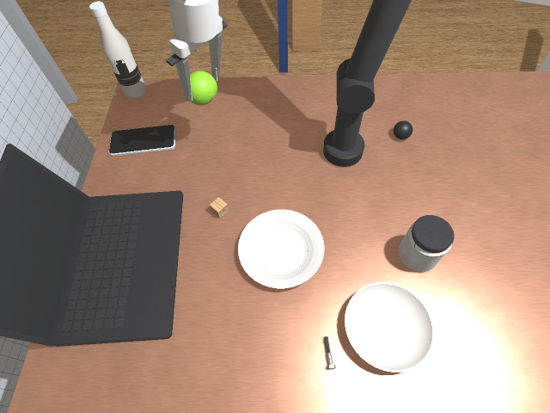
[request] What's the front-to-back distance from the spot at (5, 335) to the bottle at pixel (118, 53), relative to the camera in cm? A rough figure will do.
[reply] 29 cm
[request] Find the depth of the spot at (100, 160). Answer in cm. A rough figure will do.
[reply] 87 cm
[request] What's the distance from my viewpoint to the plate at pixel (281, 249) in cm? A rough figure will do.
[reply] 73 cm
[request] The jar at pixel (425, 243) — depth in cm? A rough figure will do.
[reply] 63 cm
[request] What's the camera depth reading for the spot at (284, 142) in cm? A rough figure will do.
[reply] 88 cm
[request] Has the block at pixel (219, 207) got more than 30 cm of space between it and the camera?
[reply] Yes
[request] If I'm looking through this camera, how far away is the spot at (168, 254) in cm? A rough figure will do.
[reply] 73 cm
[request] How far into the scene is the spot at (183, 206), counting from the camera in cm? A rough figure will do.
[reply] 80 cm
